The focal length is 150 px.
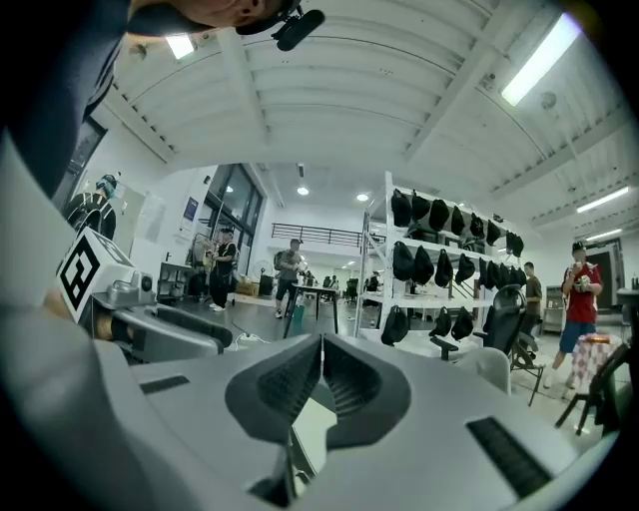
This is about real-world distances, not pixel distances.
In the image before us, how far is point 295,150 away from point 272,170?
421.0 cm

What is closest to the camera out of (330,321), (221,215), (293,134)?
(293,134)

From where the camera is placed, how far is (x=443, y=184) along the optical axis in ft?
6.36

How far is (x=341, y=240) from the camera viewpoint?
21.475 feet

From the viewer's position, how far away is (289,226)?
652.9 cm

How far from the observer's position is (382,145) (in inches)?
66.81

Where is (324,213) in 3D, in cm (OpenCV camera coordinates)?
(14.2, -201.1, 670.5)

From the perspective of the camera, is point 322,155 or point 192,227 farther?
point 192,227

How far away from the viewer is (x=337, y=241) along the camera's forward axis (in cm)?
654.2

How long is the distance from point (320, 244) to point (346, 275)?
1857 millimetres

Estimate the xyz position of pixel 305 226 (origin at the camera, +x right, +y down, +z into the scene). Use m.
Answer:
(-0.746, -1.382, 6.573)

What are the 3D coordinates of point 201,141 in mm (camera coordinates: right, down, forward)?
(-1880, -1811, 1625)

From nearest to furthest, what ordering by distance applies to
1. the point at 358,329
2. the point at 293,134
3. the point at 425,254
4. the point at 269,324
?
the point at 425,254 → the point at 358,329 → the point at 293,134 → the point at 269,324

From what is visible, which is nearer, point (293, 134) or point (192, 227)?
point (293, 134)

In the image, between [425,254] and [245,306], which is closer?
[425,254]

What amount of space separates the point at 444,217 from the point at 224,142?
282.1 centimetres

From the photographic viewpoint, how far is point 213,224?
3.83 metres

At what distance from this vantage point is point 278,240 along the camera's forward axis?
21.248 feet

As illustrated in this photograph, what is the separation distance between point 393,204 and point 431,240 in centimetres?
55.1

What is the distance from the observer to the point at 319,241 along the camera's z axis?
6.53 meters

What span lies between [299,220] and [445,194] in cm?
558.0

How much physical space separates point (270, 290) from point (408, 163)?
636.9 centimetres

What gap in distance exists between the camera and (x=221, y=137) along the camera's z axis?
159.7 cm
